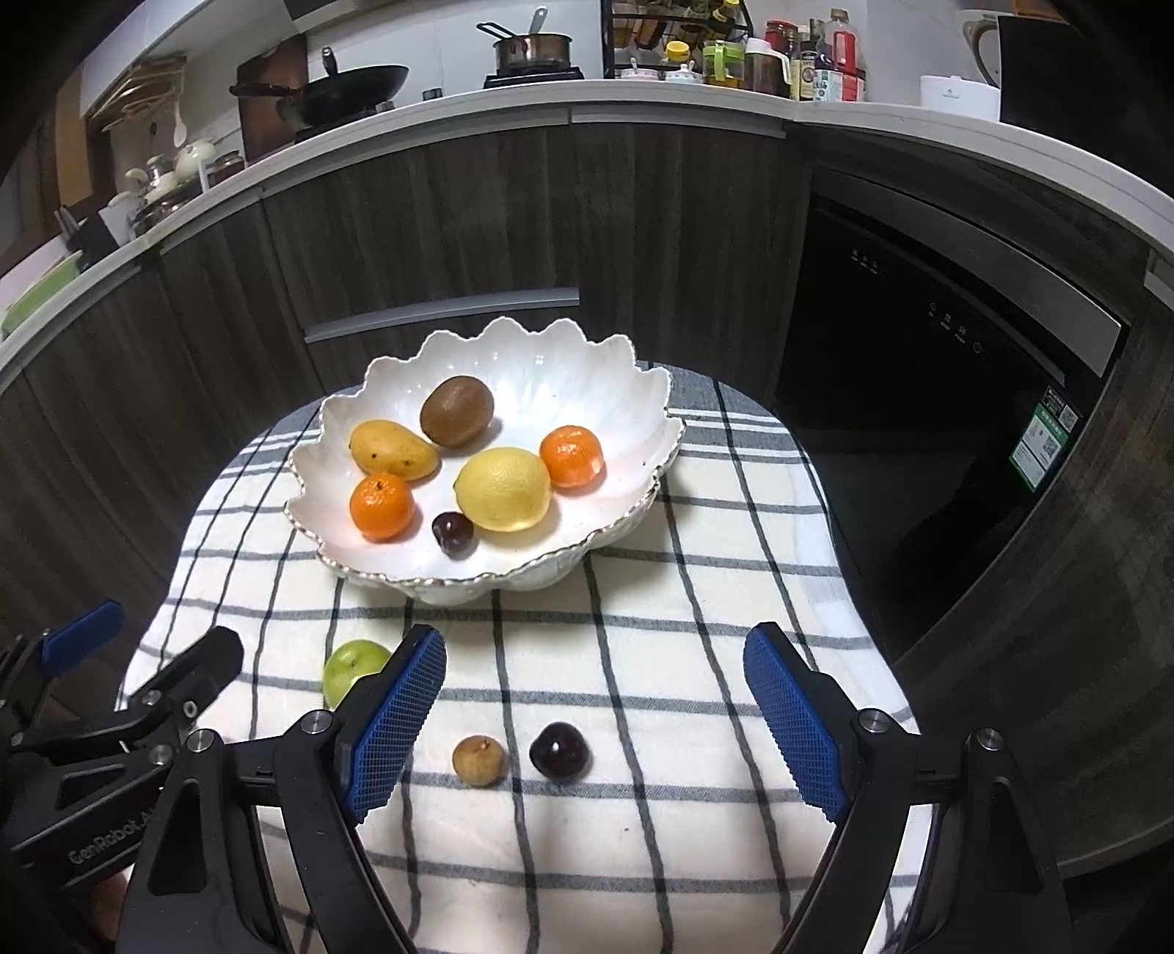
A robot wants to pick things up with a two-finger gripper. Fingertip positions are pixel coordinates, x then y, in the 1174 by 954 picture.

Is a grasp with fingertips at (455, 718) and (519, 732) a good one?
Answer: No

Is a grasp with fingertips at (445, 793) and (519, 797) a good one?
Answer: No

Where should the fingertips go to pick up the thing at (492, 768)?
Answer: [[455, 798], [510, 727]]

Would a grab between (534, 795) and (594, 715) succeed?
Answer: Yes

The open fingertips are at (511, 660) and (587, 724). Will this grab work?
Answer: No

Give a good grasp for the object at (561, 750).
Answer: [[505, 724], [621, 787]]

